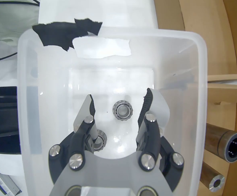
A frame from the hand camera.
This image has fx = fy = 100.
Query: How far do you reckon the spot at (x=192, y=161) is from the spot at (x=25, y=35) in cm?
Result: 22.4 centimetres
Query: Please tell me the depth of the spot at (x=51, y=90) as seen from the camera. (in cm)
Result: 17.8 centimetres
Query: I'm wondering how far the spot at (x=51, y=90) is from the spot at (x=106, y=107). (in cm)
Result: 11.1 centimetres
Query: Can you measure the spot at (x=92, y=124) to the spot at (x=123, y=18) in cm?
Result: 21.2 centimetres
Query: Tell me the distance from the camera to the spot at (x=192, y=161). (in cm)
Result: 10.6 centimetres
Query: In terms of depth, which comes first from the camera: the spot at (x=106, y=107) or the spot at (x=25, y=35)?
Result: the spot at (x=25, y=35)
